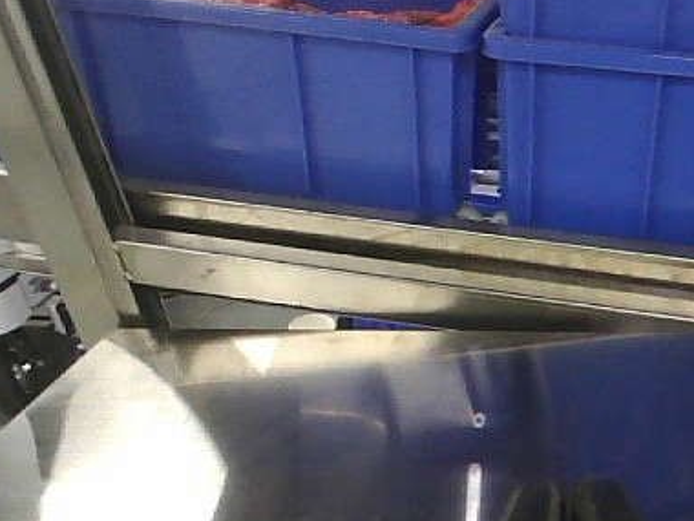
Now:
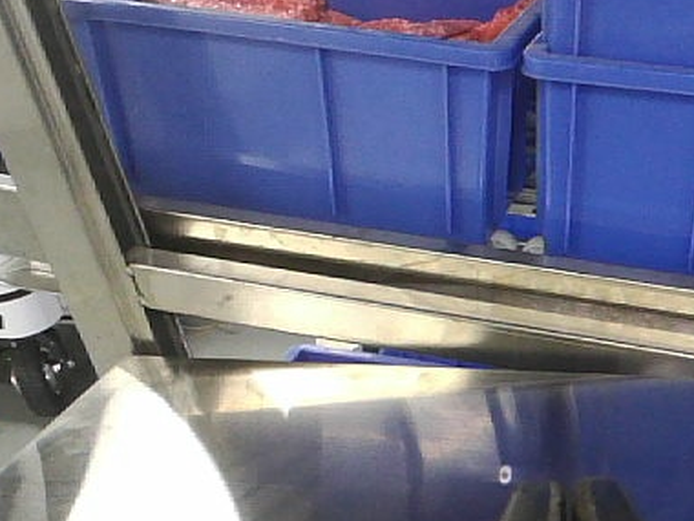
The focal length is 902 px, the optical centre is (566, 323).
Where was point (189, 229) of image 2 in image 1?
[170, 207]
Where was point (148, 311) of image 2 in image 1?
[134, 286]
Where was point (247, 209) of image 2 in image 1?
[225, 188]
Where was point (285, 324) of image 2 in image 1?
[266, 295]
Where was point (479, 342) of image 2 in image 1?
[450, 306]
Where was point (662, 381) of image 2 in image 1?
[620, 337]
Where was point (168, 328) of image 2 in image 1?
[152, 303]
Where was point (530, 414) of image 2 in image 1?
[499, 369]
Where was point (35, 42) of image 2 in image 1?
[23, 30]
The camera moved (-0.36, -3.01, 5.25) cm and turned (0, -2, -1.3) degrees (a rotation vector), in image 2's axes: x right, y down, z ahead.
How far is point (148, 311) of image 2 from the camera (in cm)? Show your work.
In image 1: (134, 286)
Lens distortion: small
Corrected for the turn = (134, 286) rotated by (0, 2, 1.3) degrees = (173, 277)
Disparity in y = 277 - 311 = -34 px
Pixels from centre = 277 - 323 = -46 px
Depth = (focal length * move down - pixels from centre * move ahead) / disparity = (902 * (-3.01) - (-46) * 5.25) / (-34) = (-2715.02 - (-241.5)) / (-34) = -2473.52 / (-34) = 72.8 cm
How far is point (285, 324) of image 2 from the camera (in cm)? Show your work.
In image 1: (266, 295)
Lens distortion: small
Corrected for the turn = (266, 295) rotated by (0, 2, 1.3) degrees = (301, 289)
Disparity in y = 289 - 324 = -35 px
Pixels from centre = 289 - 323 = -34 px
Depth = (focal length * move down - pixels from centre * move ahead) / disparity = (902 * (-3.01) - (-34) * 5.25) / (-35) = (-2715.02 - (-178.5)) / (-35) = -2536.52 / (-35) = 72.5 cm
